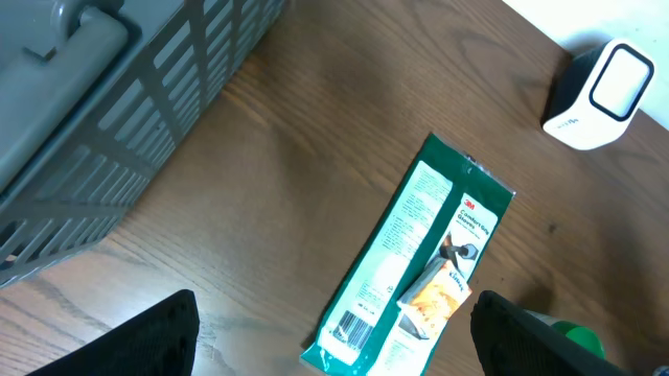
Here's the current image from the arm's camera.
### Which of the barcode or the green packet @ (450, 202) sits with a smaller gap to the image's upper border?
the green packet

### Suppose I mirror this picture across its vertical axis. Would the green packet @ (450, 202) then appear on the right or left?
left

